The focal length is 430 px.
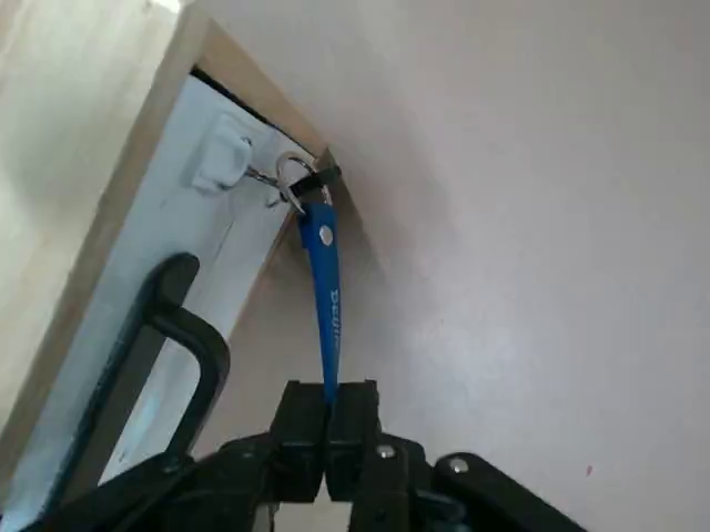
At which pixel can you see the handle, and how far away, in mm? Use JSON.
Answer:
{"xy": [196, 344], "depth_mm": 146}

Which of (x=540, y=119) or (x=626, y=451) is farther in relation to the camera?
(x=626, y=451)

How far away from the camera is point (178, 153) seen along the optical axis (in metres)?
0.117

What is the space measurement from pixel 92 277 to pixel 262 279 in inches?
7.92

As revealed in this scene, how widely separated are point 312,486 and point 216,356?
5.9 centimetres

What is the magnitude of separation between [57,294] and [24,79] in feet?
0.159

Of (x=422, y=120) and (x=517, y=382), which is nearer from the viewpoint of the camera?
(x=422, y=120)

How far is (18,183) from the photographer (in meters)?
0.098

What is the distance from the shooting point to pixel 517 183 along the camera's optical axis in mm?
286

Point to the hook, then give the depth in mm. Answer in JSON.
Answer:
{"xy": [225, 154], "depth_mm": 136}

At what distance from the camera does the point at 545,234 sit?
0.289 m

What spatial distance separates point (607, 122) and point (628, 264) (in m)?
0.095

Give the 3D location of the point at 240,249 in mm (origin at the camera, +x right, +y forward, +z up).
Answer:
(-60, 219, 11)

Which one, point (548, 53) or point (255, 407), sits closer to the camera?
point (548, 53)

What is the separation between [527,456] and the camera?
0.313m

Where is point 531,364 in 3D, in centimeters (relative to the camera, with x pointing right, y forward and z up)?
(12.3, 30.3, -6.6)

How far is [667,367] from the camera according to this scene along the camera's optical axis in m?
0.295

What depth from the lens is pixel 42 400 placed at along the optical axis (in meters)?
0.113

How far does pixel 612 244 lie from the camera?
0.286 m
